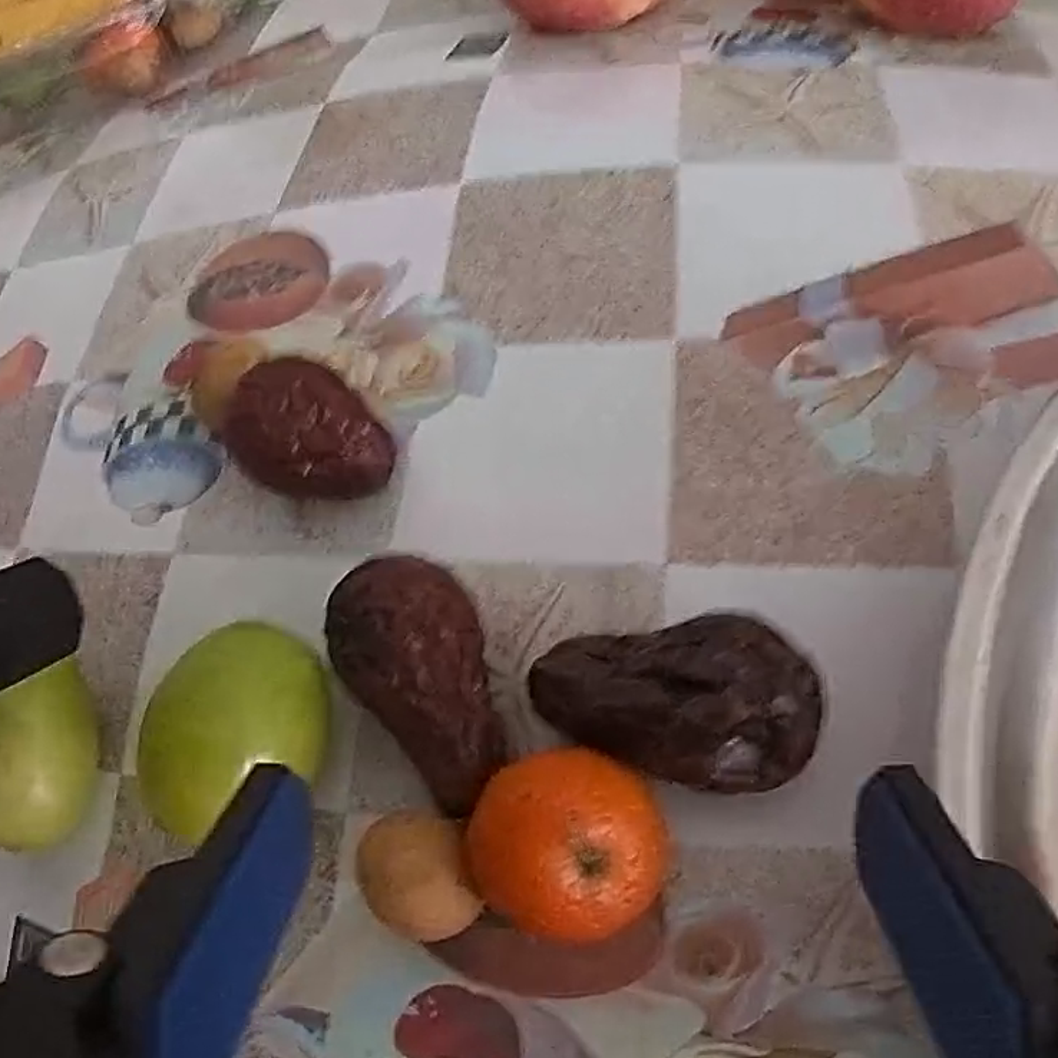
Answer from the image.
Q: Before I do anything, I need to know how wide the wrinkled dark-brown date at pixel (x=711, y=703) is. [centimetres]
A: Around 3 cm, I'd say.
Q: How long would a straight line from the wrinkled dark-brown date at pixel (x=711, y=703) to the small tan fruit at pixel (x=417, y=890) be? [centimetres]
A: Looks like 6 cm.
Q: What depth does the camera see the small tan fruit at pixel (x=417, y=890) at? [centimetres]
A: Around 15 cm.
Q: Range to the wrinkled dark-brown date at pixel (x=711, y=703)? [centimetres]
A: I'd estimate 14 cm.
